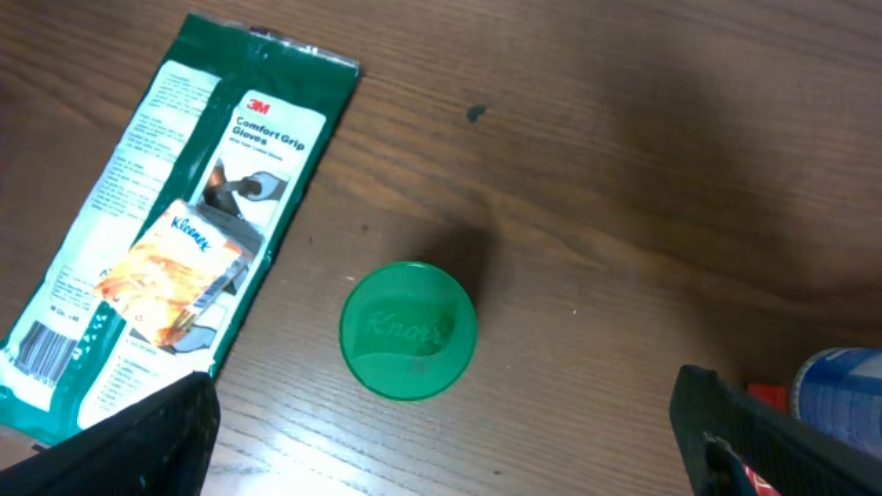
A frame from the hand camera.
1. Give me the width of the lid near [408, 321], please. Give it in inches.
2.5 in
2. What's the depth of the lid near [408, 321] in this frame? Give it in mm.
209 mm
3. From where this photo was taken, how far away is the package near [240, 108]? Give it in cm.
30.6 cm
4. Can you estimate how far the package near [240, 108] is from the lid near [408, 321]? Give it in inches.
8.0 in
